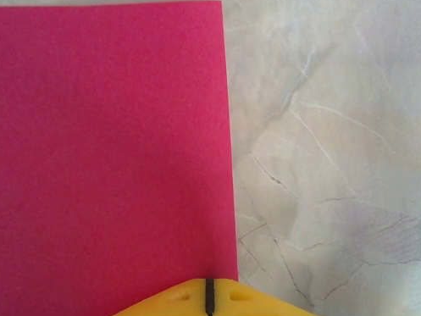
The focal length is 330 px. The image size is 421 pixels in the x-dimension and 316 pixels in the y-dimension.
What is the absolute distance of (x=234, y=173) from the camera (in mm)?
91

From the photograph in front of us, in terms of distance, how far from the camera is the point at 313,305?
12.8 centimetres

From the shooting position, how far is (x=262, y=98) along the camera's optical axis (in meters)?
0.092

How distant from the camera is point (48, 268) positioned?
6.6cm

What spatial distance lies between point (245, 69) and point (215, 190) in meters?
0.032

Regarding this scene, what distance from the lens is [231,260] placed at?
0.094m

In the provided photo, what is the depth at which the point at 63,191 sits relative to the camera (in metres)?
0.065

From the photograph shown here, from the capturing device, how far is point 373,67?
0.120 metres

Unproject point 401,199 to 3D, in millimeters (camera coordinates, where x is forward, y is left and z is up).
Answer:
(154, -89, -19)

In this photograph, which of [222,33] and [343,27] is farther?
[343,27]

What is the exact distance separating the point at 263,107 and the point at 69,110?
2.02 inches

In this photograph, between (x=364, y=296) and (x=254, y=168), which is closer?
(x=254, y=168)

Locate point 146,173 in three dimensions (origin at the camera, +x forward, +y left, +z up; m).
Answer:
(0.074, 0.014, -0.004)

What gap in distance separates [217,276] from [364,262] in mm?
87

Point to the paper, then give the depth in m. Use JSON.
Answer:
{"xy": [85, 153], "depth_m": 0.066}

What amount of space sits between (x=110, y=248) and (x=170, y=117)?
0.105 feet

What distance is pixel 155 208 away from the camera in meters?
0.077

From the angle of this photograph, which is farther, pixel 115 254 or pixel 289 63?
pixel 289 63
